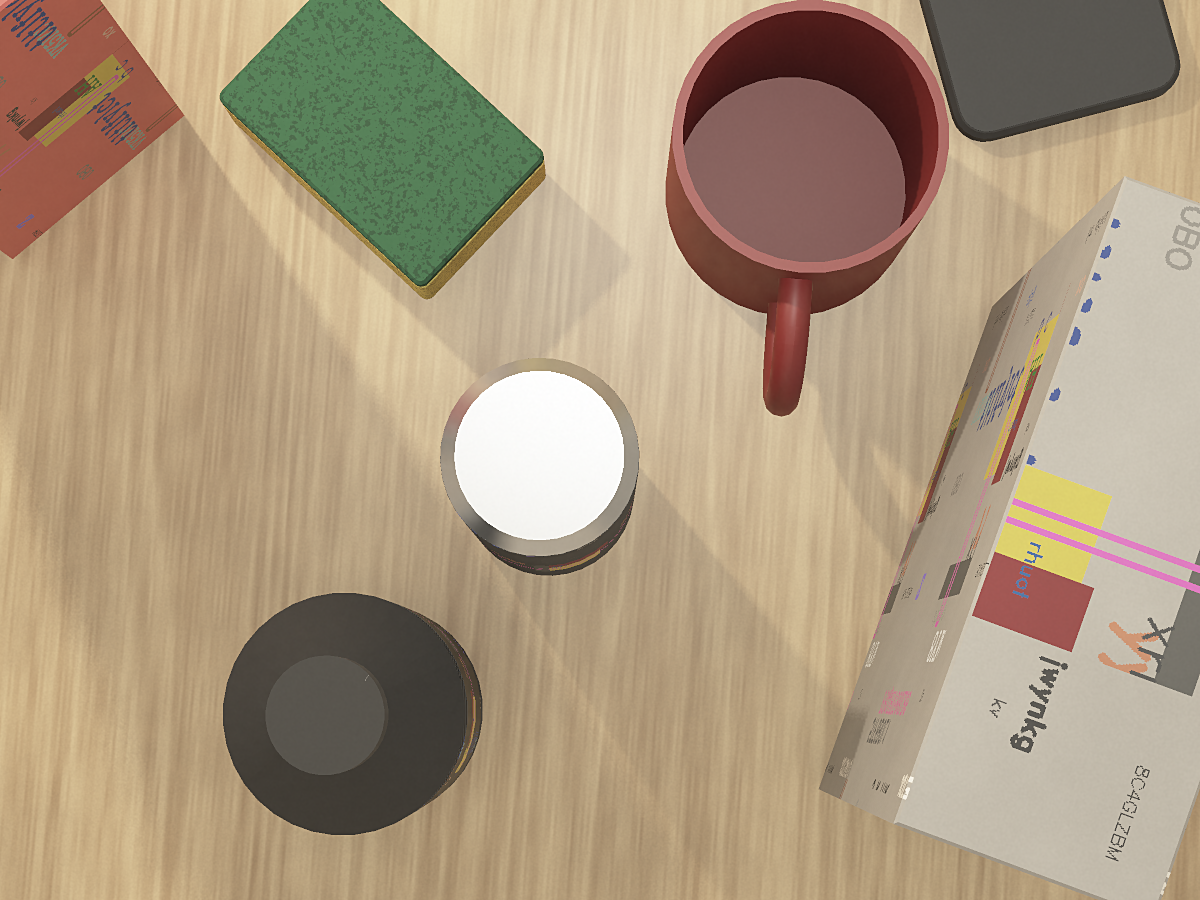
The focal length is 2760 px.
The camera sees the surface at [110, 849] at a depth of 0.86 m.
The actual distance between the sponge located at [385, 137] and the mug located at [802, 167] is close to 0.13 m.
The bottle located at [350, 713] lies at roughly 0.70 m from the camera.
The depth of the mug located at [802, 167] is 0.87 m.
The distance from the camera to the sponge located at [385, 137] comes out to 0.84 m.
